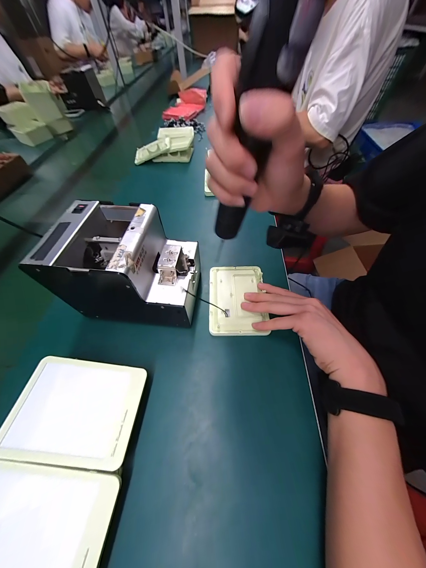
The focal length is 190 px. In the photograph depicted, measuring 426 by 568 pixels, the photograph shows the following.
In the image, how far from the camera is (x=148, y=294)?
258mm

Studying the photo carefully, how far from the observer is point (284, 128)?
0.132 metres

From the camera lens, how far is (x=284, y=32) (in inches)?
4.30

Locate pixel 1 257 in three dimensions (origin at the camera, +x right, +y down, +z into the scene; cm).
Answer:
(-51.1, -6.4, 45.1)

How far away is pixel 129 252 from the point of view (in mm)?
215

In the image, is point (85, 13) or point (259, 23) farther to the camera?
point (85, 13)

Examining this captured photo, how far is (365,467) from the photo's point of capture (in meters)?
0.174

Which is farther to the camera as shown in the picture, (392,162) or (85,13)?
(85,13)

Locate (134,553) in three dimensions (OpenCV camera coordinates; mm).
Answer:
(-76, 260, 180)

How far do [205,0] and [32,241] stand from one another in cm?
248.9

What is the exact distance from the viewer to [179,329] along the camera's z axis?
312 millimetres

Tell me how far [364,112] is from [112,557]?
110.1 cm

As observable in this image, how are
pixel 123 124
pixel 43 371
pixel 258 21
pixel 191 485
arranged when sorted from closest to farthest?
pixel 258 21 → pixel 191 485 → pixel 43 371 → pixel 123 124

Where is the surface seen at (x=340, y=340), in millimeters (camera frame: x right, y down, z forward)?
(154, 69, 226)

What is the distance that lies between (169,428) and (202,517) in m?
0.089

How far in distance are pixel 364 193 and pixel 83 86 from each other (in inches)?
56.09

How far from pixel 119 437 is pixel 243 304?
0.763ft

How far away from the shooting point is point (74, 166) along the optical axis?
689 millimetres

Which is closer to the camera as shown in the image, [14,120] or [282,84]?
[282,84]

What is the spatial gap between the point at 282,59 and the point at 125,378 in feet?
1.085

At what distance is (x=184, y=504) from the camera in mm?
203

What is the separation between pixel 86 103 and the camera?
981 mm

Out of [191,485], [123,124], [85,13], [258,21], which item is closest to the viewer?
[258,21]
